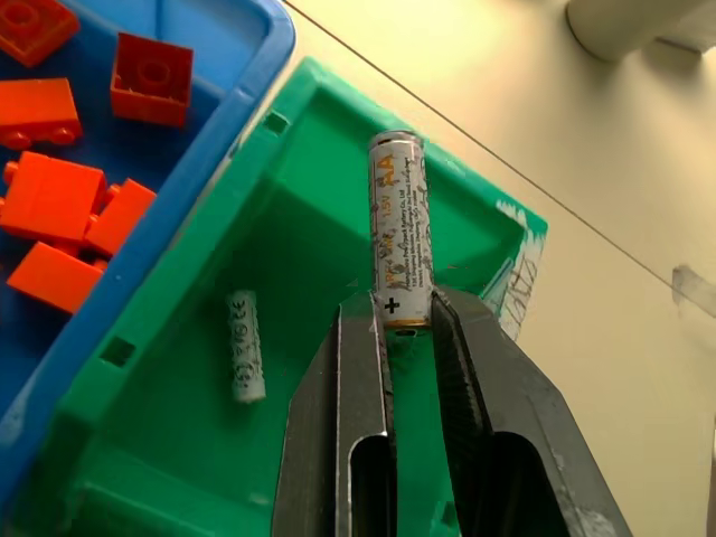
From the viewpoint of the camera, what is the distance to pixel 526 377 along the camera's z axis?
0.065 m

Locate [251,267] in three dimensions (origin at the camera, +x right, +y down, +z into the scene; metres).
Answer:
(-0.047, 0.000, 0.204)

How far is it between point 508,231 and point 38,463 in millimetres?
175

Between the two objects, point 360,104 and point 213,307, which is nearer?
point 360,104

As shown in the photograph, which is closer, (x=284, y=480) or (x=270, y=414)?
(x=284, y=480)

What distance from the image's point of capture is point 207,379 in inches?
7.40

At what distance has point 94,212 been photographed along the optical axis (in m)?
0.172

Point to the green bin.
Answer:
(252, 453)

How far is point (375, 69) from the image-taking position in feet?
0.900

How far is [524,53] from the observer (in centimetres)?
34.2

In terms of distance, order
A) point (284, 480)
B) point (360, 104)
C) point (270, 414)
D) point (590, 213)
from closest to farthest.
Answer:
point (284, 480)
point (360, 104)
point (270, 414)
point (590, 213)

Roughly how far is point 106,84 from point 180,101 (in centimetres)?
3.6

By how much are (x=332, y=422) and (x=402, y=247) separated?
0.171 ft

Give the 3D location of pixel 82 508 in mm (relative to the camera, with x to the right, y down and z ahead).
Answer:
(-74, 66, 120)

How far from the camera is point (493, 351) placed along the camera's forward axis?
0.070m

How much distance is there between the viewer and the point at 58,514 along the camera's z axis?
115 mm

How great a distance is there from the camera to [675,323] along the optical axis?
0.342 metres

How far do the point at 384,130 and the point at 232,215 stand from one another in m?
0.069
